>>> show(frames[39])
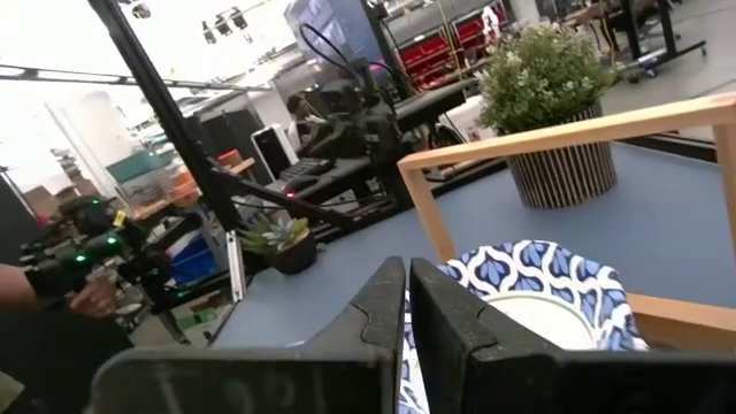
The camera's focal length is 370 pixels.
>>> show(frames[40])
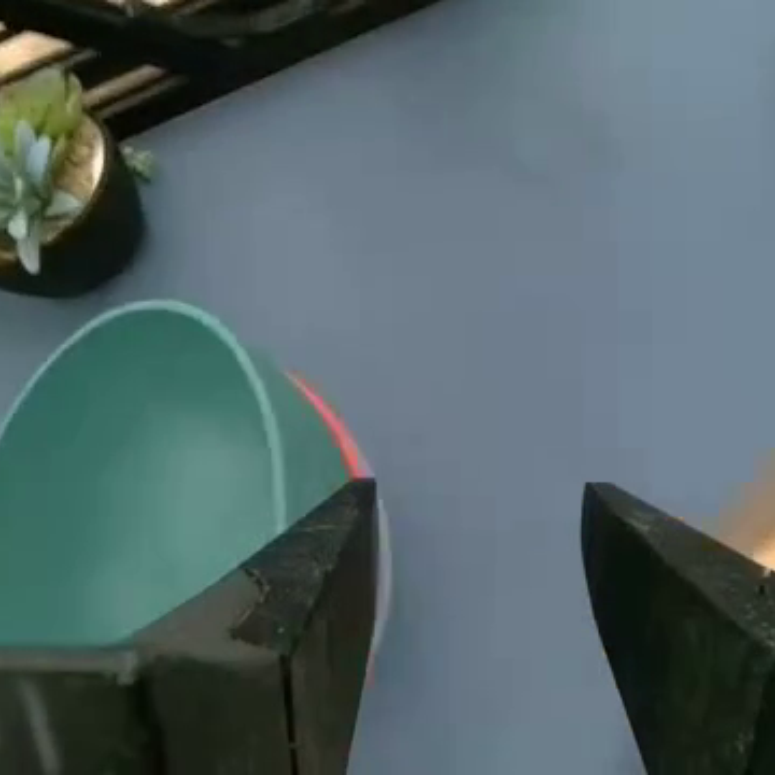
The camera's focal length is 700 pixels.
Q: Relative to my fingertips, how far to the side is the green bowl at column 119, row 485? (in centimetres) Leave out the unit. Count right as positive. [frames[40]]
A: -12.1
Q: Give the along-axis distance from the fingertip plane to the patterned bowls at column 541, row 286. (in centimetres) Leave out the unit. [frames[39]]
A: 13.8
